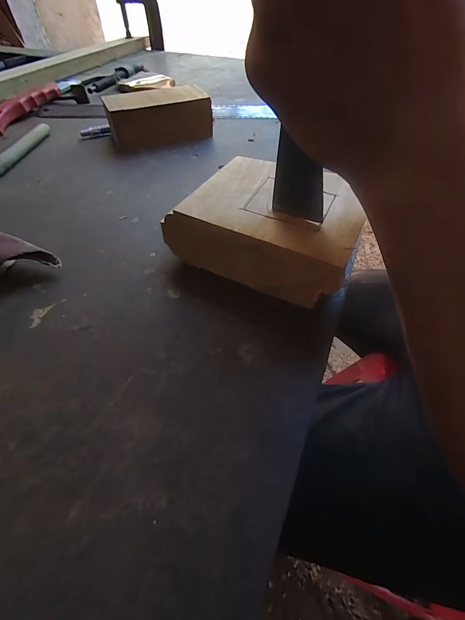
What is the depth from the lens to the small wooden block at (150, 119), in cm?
30.8
